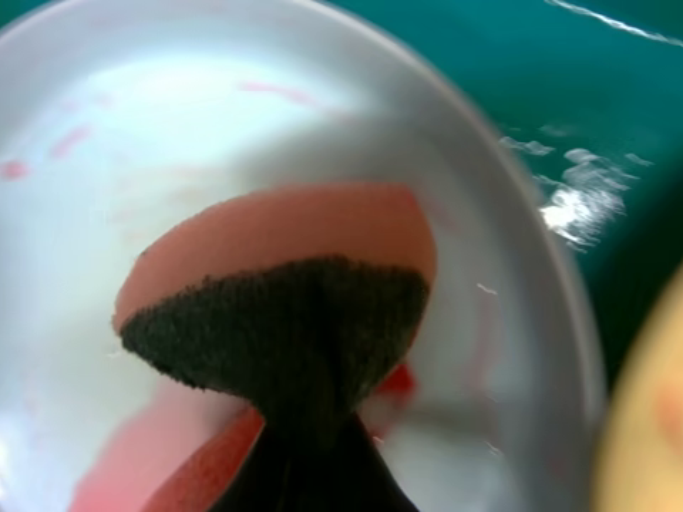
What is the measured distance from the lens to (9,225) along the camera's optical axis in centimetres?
13.1

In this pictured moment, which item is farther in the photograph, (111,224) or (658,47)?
(111,224)

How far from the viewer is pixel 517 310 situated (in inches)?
4.35

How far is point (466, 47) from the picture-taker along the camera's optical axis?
0.110 m

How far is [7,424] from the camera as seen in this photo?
0.134m

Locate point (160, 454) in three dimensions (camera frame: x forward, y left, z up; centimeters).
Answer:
(12.7, 5.1, -5.6)

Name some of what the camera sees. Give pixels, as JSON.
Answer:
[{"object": "sponge", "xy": [286, 290]}]

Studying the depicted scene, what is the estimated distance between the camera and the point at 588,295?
4.28 inches

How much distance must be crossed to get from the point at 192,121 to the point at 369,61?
48 mm

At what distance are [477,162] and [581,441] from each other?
6.8cm

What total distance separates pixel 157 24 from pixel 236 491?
0.113 m

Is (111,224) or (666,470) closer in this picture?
(666,470)

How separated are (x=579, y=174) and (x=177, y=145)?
0.327 feet

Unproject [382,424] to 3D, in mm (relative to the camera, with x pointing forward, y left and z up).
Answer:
(118, -10, -43)

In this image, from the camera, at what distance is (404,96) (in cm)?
11.1

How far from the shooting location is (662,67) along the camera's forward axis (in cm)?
10.3

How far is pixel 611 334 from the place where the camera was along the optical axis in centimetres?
10.8
